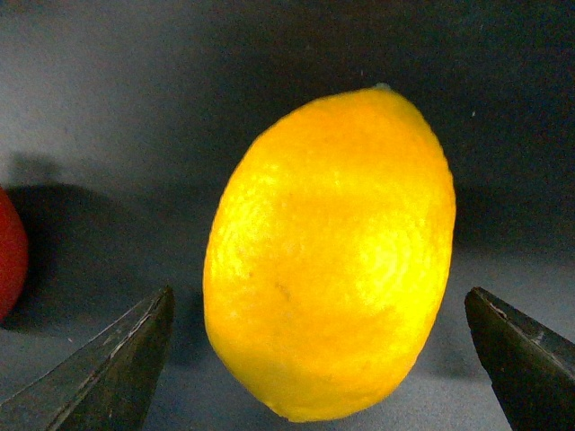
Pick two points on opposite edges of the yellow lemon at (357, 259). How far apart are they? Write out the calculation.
Real size ≈ 5.4 cm
Endpoints: (213, 223), (445, 281)
Size in the image = √((445 − 213)² + (281 − 223)²) = 239 px
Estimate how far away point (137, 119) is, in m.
0.140
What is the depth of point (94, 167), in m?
0.139
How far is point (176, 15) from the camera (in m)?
0.142
